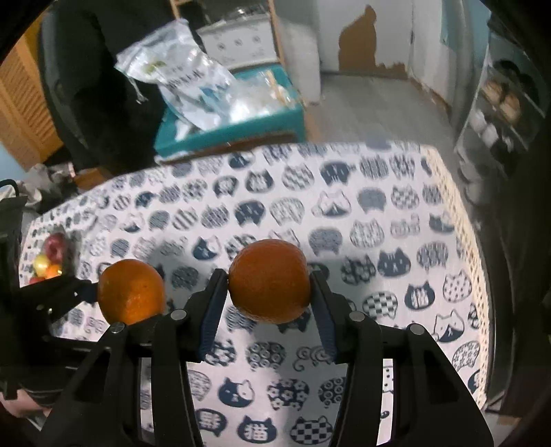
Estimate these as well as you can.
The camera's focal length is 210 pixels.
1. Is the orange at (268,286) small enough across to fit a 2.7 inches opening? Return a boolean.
True
